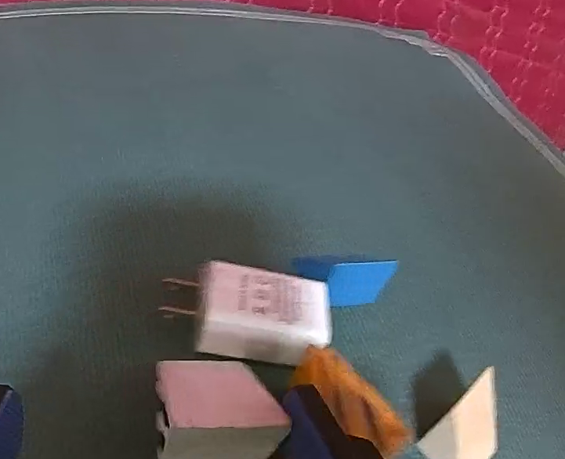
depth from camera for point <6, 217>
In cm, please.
18.1
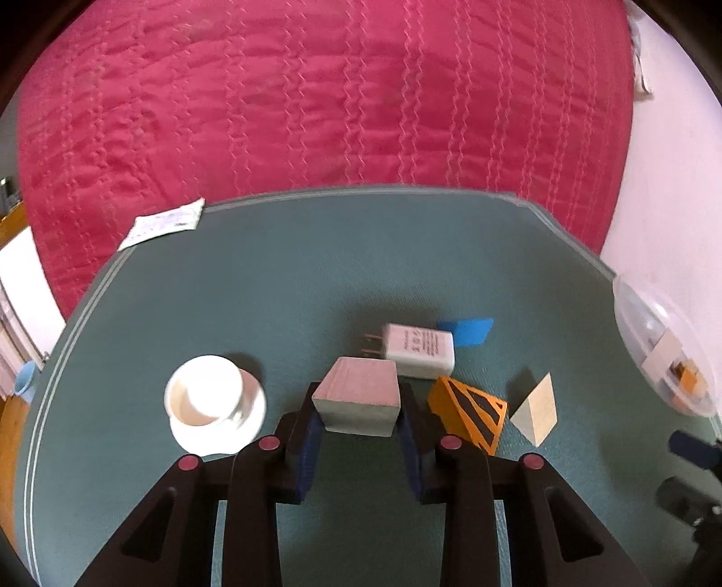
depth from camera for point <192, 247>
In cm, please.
29.6
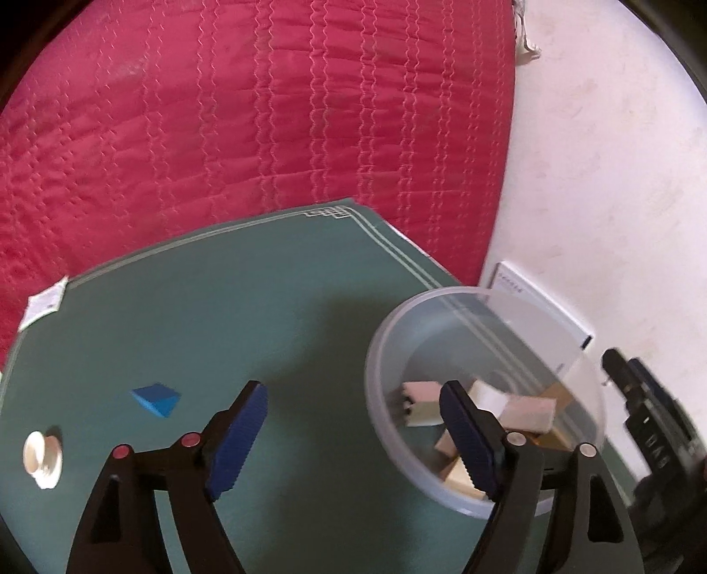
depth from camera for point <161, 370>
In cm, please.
21.4
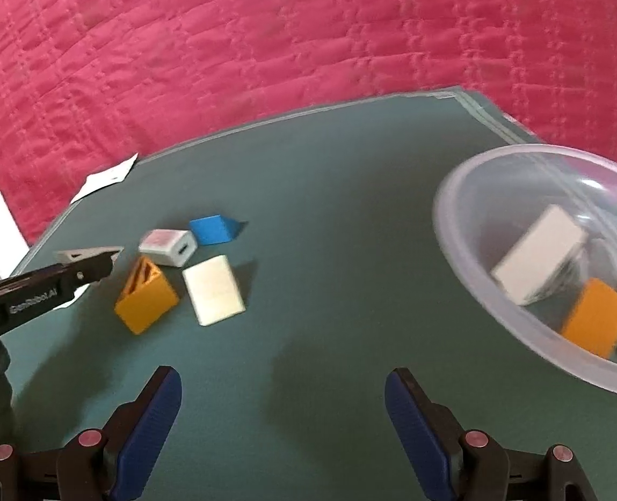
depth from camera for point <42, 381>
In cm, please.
18.6
